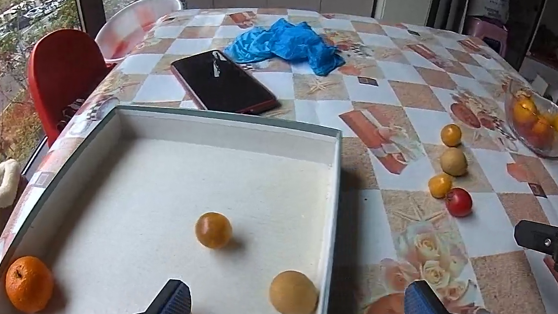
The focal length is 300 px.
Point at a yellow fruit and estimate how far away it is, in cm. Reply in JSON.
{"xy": [214, 229], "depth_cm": 17.7}
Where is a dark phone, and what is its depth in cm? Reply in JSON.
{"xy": [225, 88], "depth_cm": 31.0}
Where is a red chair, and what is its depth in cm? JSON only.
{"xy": [62, 71], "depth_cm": 63.2}
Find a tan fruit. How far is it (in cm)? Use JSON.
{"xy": [293, 294], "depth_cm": 15.4}
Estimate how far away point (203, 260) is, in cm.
18.6
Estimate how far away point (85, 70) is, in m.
0.721
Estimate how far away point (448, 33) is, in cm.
58.6
